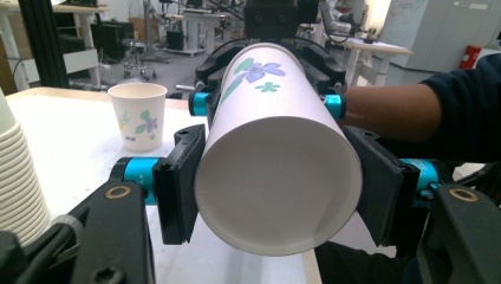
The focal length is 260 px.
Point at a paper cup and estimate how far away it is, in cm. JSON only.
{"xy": [138, 121], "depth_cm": 32.8}
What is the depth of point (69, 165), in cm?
31.3
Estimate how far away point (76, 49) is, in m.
2.253
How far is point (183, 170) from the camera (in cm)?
7.5
